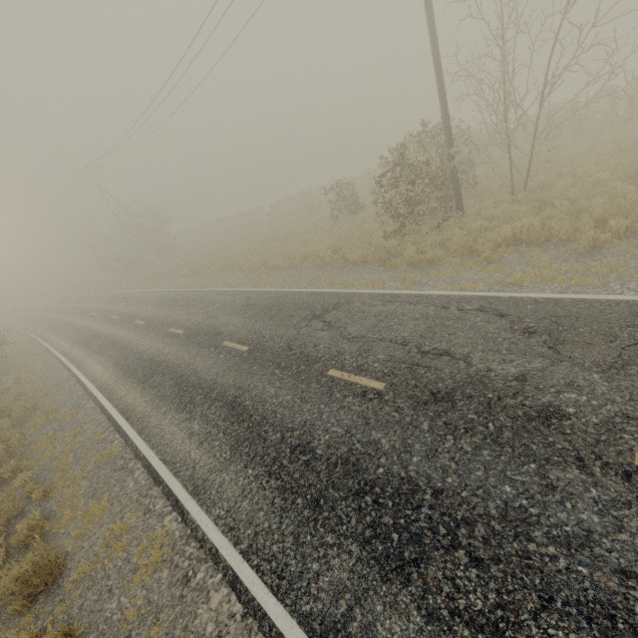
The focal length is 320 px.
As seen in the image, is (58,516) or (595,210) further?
(595,210)

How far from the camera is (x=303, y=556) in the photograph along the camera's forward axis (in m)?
4.25

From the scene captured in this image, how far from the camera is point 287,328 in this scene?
9938 mm

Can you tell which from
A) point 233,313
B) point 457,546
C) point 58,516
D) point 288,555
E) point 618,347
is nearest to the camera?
point 457,546

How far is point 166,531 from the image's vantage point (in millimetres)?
5629

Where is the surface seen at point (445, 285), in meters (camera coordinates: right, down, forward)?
(3.56, -0.94, 9.00)

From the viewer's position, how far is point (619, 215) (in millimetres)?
8305

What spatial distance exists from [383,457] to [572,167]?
14424 mm

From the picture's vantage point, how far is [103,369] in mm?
13500

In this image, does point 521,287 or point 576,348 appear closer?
point 576,348

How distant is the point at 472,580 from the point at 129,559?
5485 millimetres

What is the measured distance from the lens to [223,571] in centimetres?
461

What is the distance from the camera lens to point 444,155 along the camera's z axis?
47.3 feet

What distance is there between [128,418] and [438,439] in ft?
28.3

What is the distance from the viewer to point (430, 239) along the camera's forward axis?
10938mm

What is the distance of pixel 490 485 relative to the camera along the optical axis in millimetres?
4035

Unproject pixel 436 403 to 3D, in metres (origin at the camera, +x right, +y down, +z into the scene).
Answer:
(1.98, 1.43, 5.40)

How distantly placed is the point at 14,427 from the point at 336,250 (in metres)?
15.3

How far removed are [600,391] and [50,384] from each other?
20032mm

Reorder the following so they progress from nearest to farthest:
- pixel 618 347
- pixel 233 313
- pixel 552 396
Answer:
pixel 552 396 < pixel 618 347 < pixel 233 313

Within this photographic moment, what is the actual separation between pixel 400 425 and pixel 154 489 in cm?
525

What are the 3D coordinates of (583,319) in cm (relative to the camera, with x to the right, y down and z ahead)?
(482, 1, 581)

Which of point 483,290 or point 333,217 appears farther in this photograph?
point 333,217
